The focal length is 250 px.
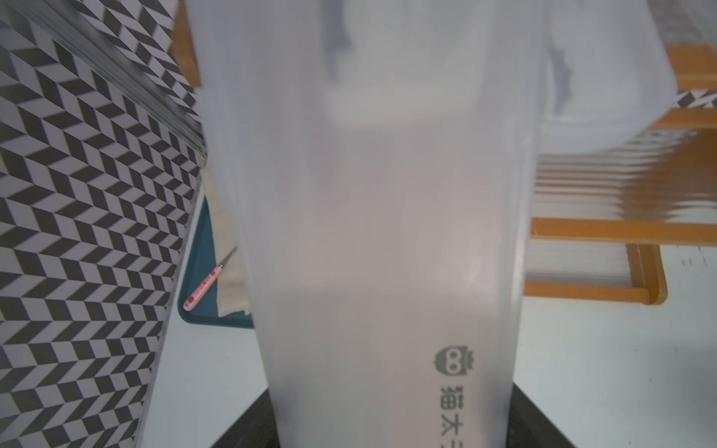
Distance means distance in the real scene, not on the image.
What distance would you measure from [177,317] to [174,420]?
5.99 inches

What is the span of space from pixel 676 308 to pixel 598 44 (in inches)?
17.58

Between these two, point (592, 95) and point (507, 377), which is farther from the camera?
point (592, 95)

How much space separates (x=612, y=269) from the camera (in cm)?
38.5

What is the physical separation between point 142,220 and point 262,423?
53.8 cm

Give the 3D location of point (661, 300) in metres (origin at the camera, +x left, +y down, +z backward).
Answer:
(-0.391, 0.077, -0.348)

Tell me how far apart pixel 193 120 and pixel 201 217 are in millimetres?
185

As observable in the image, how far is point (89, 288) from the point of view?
14.41 inches

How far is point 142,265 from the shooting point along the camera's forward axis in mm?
435

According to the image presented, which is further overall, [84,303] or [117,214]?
[117,214]

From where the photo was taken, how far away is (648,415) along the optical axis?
0.34 m

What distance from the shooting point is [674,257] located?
388mm

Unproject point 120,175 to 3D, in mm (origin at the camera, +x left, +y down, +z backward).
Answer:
(426, -99, -409)

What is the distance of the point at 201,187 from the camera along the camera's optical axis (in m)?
0.53

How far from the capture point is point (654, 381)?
35.1 cm

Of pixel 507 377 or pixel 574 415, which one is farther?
pixel 574 415

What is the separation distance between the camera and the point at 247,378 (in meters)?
0.40

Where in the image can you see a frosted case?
[368,232]
